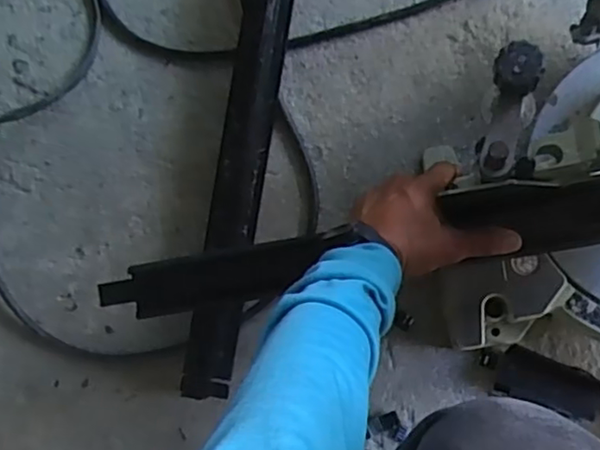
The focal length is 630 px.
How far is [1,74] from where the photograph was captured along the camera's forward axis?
2.770 ft

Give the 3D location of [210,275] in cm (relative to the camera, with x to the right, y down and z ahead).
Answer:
(-9.7, 5.7, 70.3)

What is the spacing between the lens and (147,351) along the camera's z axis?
759 mm

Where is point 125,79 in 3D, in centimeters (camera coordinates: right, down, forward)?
(-20.7, -17.3, 80.4)

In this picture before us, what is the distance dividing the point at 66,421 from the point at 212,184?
1.045ft

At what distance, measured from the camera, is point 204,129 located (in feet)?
2.470

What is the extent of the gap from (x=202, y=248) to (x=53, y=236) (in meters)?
0.199

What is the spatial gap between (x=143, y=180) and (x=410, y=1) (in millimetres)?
372

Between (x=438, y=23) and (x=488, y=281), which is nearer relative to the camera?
(x=488, y=281)

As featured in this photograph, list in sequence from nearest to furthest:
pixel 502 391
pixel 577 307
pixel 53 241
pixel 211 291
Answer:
1. pixel 577 307
2. pixel 502 391
3. pixel 211 291
4. pixel 53 241

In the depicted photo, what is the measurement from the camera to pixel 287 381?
362 mm

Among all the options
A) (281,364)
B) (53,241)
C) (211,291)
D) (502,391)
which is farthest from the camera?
(53,241)

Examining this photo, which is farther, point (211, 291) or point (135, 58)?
point (135, 58)

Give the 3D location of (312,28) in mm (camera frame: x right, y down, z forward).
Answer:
(16, -222, 747)

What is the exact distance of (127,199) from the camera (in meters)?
0.783

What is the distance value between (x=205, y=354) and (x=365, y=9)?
1.403 ft

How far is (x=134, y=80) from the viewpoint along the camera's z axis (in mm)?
802

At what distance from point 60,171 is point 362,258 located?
18.74 inches

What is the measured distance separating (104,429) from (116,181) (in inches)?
11.50

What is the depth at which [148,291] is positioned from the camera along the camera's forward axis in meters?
0.673

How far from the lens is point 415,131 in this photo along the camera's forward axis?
701 mm

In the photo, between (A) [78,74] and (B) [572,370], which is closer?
(B) [572,370]

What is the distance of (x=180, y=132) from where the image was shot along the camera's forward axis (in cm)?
76.9
